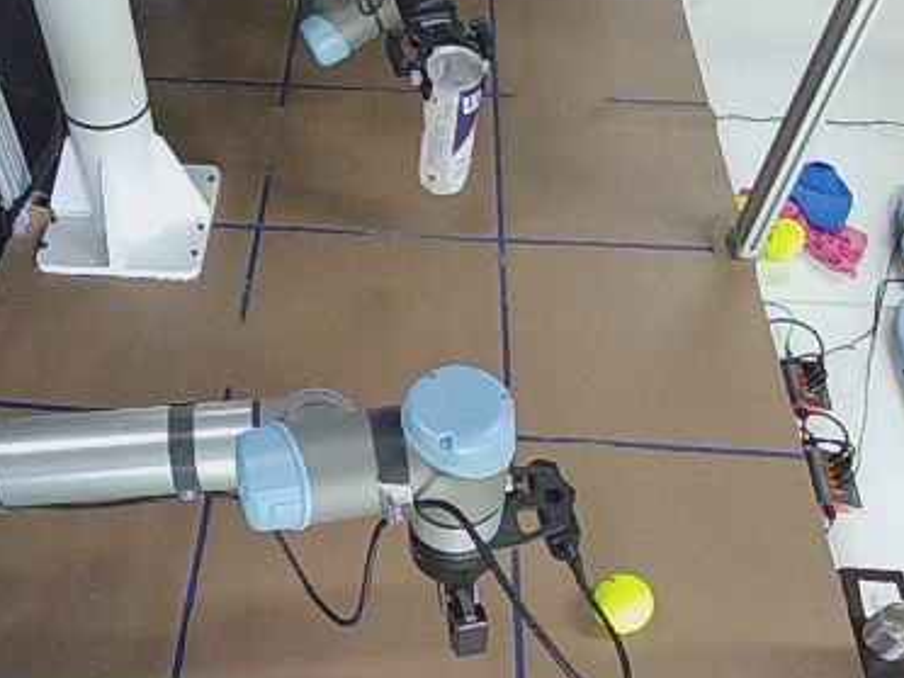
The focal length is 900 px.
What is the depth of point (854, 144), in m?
1.777
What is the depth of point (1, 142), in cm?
134.6
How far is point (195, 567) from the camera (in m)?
1.118
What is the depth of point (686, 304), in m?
1.382
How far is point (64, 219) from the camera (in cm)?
146.2
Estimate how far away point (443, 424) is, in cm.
58.7
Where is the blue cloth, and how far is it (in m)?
(825, 198), 1.648 m
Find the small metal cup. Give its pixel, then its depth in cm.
(900, 630), 108.2 cm
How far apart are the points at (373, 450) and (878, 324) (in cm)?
126.7
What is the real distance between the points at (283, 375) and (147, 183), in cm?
37.3
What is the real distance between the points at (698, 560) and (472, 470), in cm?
65.2
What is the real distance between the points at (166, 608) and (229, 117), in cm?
97.7
